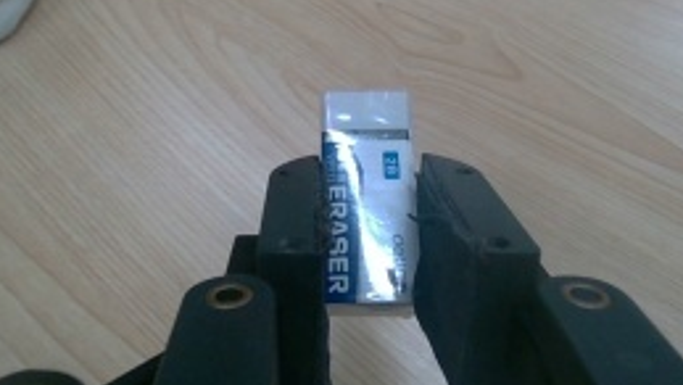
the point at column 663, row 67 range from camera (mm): 202
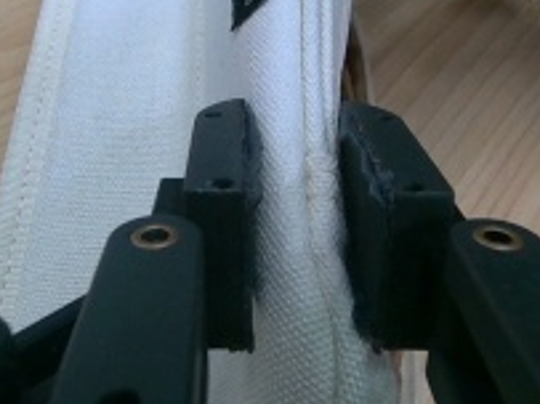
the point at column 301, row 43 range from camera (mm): 124
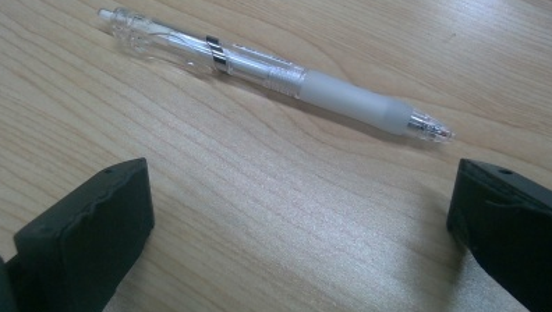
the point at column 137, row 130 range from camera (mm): 111
